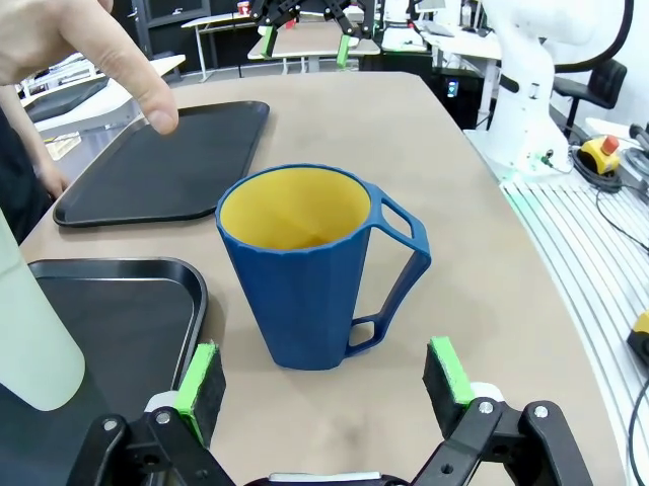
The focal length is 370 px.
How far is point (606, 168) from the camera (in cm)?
66.6
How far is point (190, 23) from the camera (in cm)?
358.8
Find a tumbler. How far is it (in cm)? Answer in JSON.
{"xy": [30, 345], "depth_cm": 17.3}
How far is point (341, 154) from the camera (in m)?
0.461
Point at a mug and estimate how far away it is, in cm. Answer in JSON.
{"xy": [305, 274], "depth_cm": 16.1}
